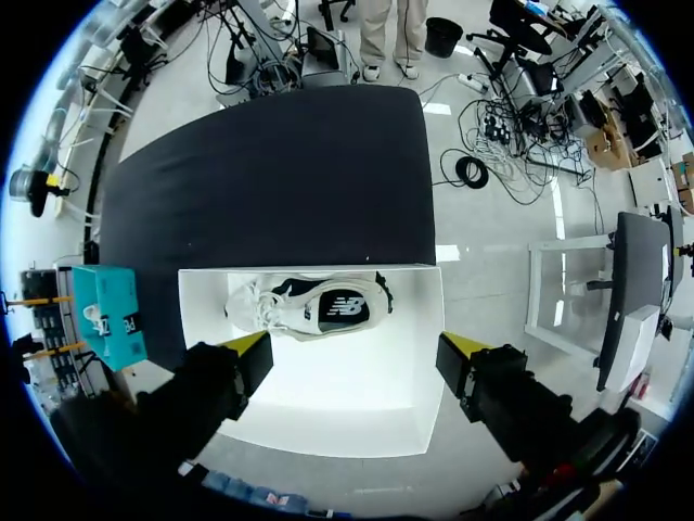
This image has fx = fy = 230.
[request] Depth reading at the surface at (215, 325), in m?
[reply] Around 0.351 m
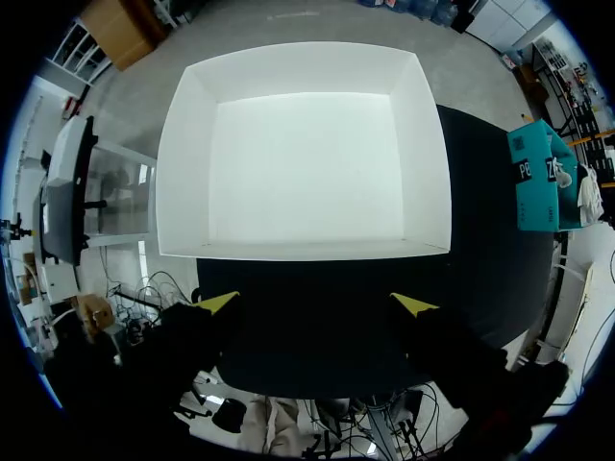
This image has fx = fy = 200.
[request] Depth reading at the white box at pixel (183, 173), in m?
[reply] Around 0.262 m
